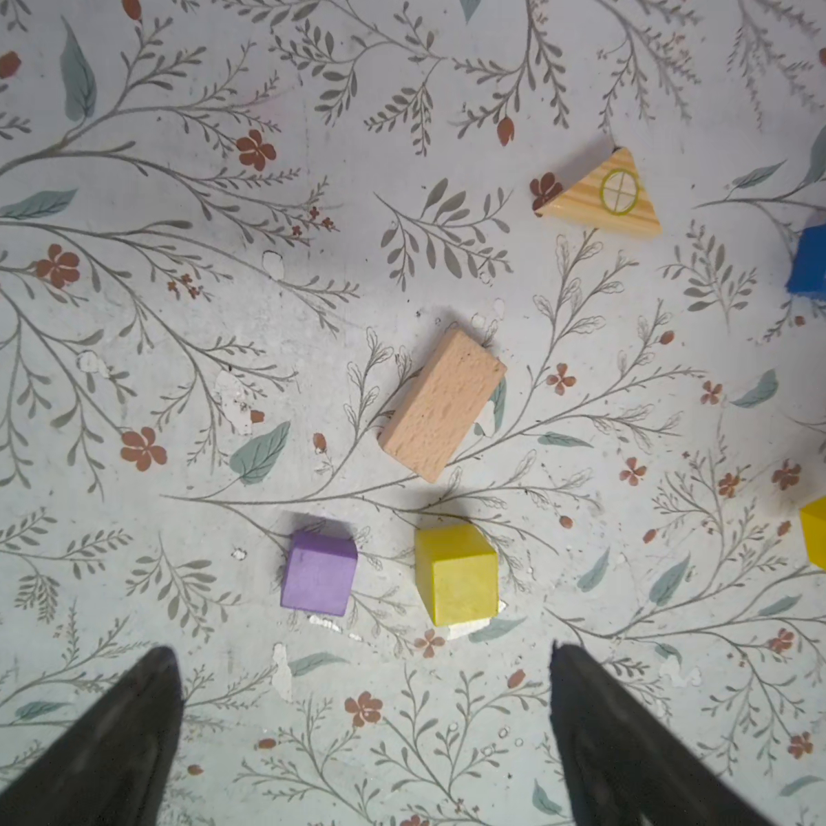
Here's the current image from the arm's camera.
Operator: Teleop here, how wide is the purple cube at (320, 569) so I can set the jaws?
(a) 16 mm (b) 9 mm (c) 29 mm
Robot: (c)
Operator: i need the depth for the purple cube at (320, 569)
(a) 208 mm (b) 112 mm (c) 719 mm (d) 386 mm
Robot: (a)
Operator: Compute the depth of the yellow cube at (453, 552) in camera coordinates.
(a) 405 mm (b) 207 mm
Robot: (b)
